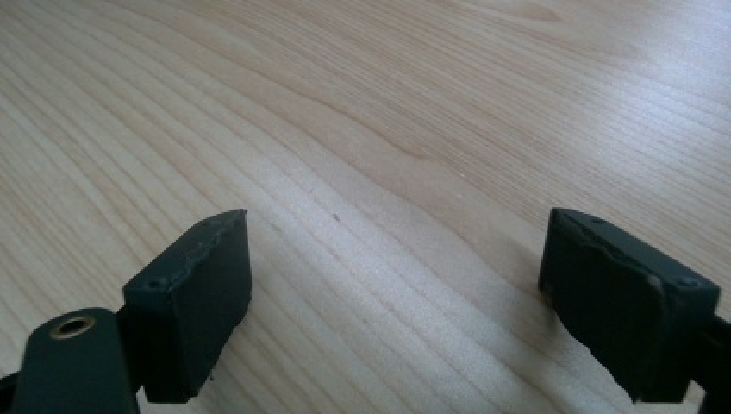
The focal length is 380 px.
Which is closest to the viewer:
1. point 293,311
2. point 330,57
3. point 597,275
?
point 597,275

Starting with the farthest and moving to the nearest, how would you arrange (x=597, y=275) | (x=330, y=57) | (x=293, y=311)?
(x=330, y=57)
(x=293, y=311)
(x=597, y=275)

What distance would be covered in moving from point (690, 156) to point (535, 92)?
5.3cm

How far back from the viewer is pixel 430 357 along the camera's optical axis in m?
0.094

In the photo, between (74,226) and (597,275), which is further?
(74,226)

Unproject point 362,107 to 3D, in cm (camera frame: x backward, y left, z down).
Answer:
(-13.3, 0.1, -3.5)

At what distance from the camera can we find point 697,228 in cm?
11.0

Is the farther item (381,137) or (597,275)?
(381,137)

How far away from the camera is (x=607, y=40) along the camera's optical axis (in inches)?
5.87

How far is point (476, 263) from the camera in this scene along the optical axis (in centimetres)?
10.5

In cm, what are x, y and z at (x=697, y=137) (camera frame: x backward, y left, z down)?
(-12.6, -11.2, -2.3)

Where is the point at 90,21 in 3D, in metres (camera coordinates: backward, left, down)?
(-0.159, 0.117, -0.079)

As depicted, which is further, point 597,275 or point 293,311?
point 293,311

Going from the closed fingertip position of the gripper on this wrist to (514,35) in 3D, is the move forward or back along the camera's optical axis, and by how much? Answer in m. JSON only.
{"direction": "forward", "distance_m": 0.039}

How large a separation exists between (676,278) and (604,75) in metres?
0.108

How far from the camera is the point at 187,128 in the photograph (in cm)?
13.0

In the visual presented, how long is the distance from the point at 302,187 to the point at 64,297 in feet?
0.237

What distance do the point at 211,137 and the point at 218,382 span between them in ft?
0.256

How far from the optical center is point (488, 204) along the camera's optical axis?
0.374 feet

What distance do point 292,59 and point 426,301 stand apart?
104mm

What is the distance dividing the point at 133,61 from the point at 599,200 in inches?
6.90

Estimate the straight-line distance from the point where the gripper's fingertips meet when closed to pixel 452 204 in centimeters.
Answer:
1.9

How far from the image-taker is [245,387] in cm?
9.1

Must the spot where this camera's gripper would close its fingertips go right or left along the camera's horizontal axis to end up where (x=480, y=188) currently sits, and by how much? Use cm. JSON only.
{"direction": "right", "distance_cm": 2.7}

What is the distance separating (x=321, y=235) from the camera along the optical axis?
11.0 cm

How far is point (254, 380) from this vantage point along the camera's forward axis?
9.2 cm

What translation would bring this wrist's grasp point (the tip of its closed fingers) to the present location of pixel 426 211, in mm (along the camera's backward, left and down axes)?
(-1, -10, -5)
